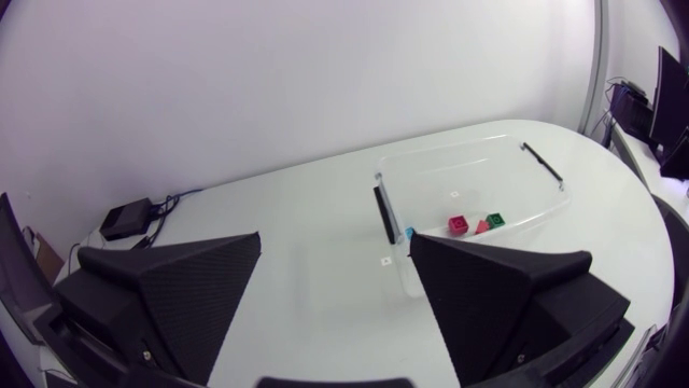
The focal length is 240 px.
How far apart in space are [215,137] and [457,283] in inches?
26.96

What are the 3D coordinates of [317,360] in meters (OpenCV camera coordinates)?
(-0.027, 0.283, 0.296)

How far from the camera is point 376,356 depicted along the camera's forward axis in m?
0.288

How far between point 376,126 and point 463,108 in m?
0.314

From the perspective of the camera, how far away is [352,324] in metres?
0.337

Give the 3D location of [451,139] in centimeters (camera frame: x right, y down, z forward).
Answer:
(36.3, -11.2, 69.0)

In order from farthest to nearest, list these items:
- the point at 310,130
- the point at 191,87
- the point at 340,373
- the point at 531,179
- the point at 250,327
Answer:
the point at 310,130
the point at 191,87
the point at 250,327
the point at 531,179
the point at 340,373

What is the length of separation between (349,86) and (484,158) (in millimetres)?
386

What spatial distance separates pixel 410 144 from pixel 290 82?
1.272 ft

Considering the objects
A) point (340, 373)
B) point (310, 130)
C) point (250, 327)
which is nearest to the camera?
point (340, 373)

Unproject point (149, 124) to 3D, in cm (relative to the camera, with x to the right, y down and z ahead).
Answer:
(-53.4, -14.8, 54.5)

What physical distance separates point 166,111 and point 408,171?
62.6 cm

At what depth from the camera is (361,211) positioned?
0.529m

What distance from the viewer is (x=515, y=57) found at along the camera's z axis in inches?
23.87

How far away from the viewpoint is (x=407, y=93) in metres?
0.648

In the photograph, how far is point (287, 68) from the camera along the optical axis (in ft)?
1.810

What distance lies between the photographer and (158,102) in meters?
0.519

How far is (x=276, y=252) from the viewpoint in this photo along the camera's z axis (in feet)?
1.566

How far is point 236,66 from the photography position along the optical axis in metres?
0.520

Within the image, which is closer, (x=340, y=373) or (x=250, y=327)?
(x=340, y=373)

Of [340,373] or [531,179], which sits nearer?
[340,373]

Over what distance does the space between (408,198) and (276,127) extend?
1.285ft
